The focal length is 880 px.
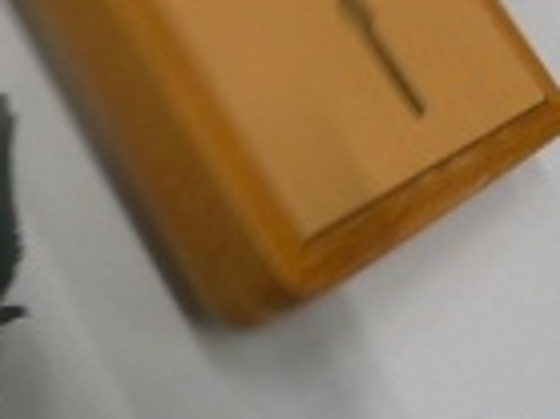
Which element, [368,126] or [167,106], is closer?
[167,106]

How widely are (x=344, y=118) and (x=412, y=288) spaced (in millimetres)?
46

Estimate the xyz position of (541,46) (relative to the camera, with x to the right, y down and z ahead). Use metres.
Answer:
(0.079, -0.050, 0.268)

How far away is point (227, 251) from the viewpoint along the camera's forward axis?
0.471ft

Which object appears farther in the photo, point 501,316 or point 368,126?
point 501,316

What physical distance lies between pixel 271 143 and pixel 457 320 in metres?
0.07

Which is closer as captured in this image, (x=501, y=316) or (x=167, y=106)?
(x=167, y=106)

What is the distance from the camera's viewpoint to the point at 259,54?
162 millimetres

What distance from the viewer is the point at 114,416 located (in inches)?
5.65

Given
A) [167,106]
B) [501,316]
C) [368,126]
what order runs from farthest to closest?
[501,316]
[368,126]
[167,106]

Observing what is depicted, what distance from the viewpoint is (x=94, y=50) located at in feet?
0.49

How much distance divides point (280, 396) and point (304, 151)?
45mm

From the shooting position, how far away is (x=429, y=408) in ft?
0.60

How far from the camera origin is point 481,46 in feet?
0.68

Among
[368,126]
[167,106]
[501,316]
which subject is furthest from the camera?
[501,316]

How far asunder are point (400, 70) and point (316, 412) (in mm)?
72

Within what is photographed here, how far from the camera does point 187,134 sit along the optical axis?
0.14 m

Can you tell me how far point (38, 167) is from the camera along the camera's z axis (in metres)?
0.15

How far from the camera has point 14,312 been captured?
0.14 m

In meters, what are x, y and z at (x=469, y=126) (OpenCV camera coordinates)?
(0.040, -0.018, 0.191)

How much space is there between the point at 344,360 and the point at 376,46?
64 mm

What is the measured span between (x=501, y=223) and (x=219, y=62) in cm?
9.8

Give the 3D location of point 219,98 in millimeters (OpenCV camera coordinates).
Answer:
(-10, -19, 147)
